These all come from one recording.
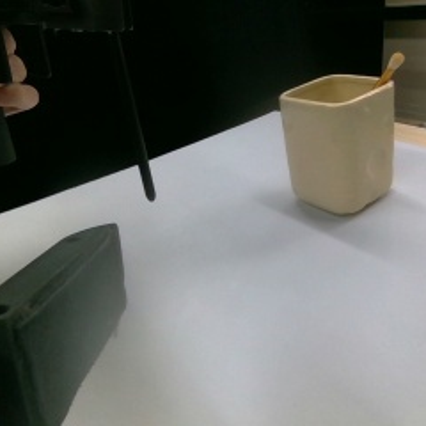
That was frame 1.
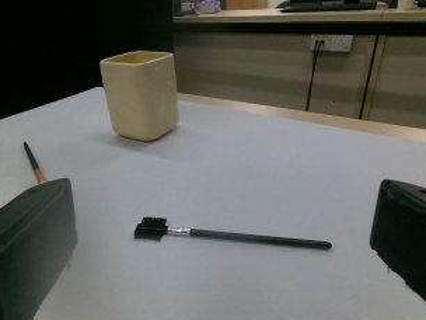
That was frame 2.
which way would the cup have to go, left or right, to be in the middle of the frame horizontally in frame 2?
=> right
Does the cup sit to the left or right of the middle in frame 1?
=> right
